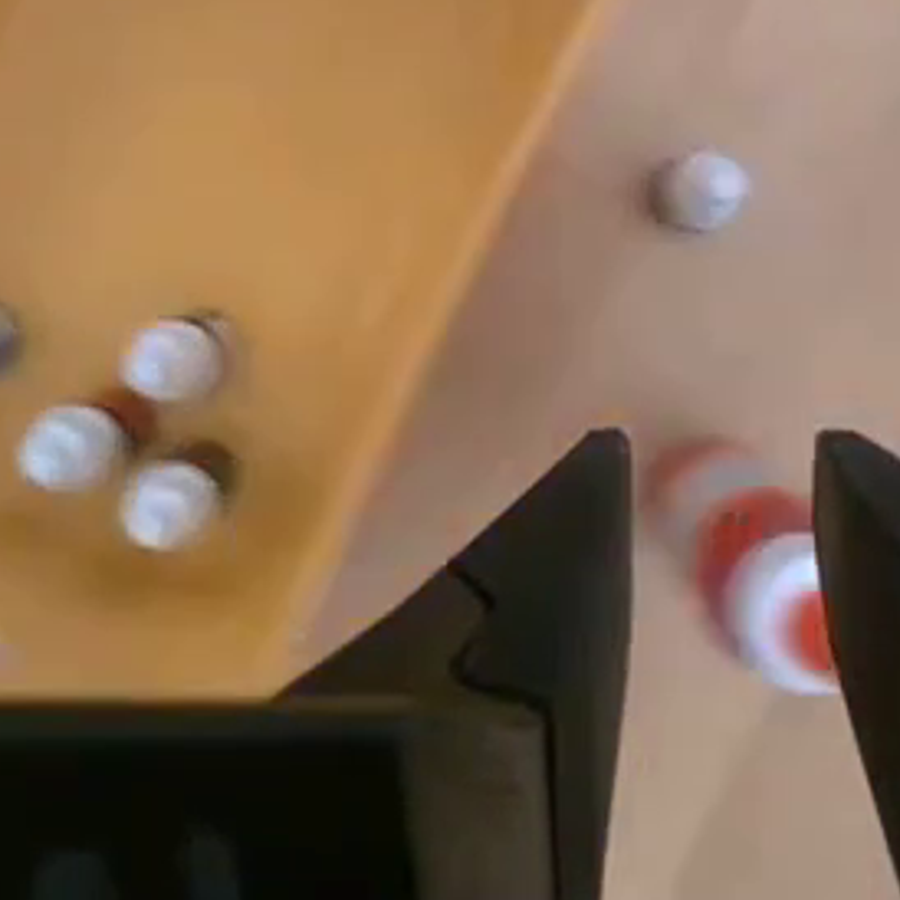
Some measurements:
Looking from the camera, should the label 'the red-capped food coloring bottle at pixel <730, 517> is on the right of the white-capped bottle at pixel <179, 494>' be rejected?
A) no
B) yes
A
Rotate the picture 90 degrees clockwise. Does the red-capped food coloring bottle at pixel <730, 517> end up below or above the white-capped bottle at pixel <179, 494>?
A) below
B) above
A
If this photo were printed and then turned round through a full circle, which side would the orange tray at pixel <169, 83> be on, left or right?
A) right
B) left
B
